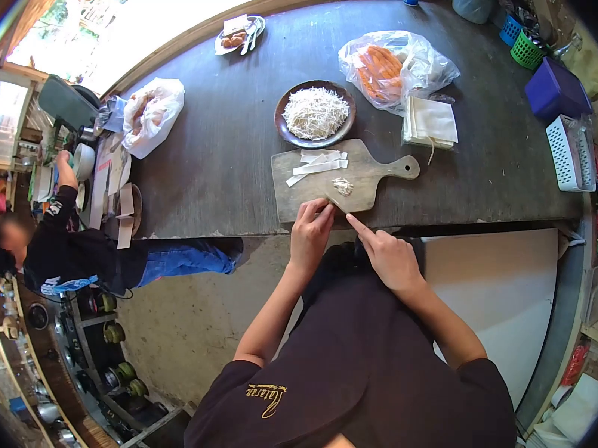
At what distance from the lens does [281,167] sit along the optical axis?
0.509 meters

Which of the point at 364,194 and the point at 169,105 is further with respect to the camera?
the point at 169,105

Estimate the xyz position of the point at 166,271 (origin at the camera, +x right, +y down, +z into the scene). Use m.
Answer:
(-0.678, 0.237, 1.021)

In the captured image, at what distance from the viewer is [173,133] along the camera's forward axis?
0.633 meters

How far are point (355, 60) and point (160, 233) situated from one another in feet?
2.410

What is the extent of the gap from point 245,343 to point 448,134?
0.609 meters

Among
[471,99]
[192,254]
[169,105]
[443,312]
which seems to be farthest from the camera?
[192,254]

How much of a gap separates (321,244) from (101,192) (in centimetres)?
102.4

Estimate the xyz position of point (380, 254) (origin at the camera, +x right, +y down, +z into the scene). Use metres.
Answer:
(0.137, 0.051, 0.369)

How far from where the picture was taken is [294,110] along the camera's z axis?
0.494 m

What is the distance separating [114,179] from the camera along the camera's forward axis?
2.372 ft

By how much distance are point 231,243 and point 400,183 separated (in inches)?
53.18

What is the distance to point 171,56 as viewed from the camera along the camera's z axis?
0.692m

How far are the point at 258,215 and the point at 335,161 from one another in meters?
0.217

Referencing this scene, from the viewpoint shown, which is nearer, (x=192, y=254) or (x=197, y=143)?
(x=197, y=143)

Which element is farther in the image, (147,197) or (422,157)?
(147,197)

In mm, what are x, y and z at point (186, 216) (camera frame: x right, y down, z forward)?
(-321, -22, 601)

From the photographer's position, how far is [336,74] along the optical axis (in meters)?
0.494

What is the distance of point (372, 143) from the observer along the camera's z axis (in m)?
0.474

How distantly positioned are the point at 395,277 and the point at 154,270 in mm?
1031

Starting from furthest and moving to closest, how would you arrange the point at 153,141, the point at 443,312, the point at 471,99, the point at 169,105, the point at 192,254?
1. the point at 192,254
2. the point at 153,141
3. the point at 169,105
4. the point at 471,99
5. the point at 443,312

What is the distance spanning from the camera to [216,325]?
1.669 m

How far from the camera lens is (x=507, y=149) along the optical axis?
37.1 cm
